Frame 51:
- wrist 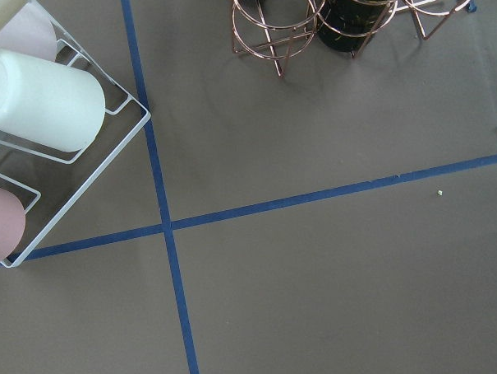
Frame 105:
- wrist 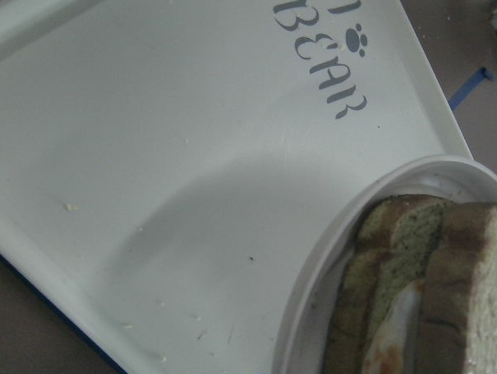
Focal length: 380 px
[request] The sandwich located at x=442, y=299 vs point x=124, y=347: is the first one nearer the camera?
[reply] yes
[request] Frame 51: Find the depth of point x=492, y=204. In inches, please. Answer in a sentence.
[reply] Point x=492, y=204 appears at a camera distance of 17.1 in.
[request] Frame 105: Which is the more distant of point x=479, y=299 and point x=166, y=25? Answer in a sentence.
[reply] Between point x=479, y=299 and point x=166, y=25, the object deeper in the scene is point x=166, y=25.
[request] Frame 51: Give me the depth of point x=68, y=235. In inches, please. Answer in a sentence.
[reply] The depth of point x=68, y=235 is 16.5 in.
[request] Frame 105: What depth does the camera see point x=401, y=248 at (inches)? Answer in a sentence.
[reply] Point x=401, y=248 is at a depth of 6.1 in.
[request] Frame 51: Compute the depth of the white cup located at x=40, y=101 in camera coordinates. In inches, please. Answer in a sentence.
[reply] As far as I can tell, the white cup located at x=40, y=101 is 11.3 in from the camera.
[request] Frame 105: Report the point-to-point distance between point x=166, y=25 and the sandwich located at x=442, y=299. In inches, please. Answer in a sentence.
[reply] Point x=166, y=25 and the sandwich located at x=442, y=299 sit about 6.8 in from each other.
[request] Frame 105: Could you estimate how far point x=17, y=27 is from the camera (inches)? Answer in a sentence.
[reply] Point x=17, y=27 sits 6.2 in from the camera.
